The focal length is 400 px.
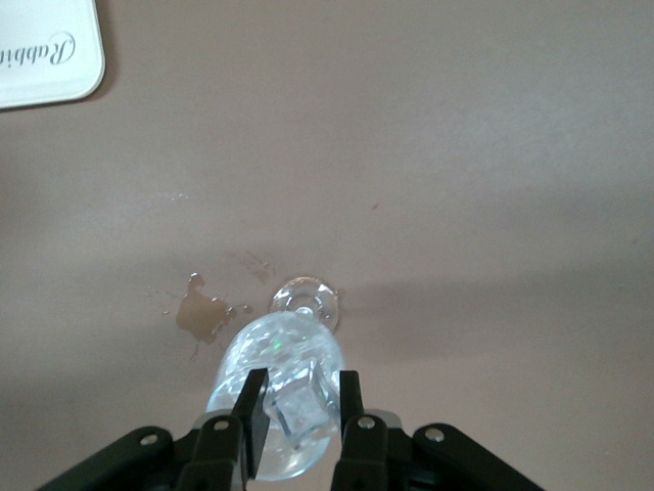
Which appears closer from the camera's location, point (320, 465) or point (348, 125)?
point (348, 125)

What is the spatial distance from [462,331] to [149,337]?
0.31 m

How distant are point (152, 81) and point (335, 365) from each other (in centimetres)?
32.7

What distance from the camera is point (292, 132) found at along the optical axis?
369 millimetres

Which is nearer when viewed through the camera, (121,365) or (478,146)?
(478,146)

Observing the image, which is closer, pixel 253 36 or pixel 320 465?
pixel 253 36

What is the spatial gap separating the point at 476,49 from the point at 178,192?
1.006 feet

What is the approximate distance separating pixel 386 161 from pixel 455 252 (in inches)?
4.28

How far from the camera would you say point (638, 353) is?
15.16 inches

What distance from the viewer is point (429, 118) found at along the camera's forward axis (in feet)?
1.19

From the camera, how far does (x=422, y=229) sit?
0.38 metres

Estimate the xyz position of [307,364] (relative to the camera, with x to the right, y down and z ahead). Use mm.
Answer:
(-10, 52, 174)

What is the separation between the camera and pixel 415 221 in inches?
14.80

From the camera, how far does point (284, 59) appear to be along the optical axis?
36.1cm

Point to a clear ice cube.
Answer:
(305, 414)

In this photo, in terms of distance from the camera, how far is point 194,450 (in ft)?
0.35

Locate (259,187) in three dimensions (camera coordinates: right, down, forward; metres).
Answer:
(-0.067, -0.056, 0.376)

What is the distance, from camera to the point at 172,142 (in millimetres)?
373
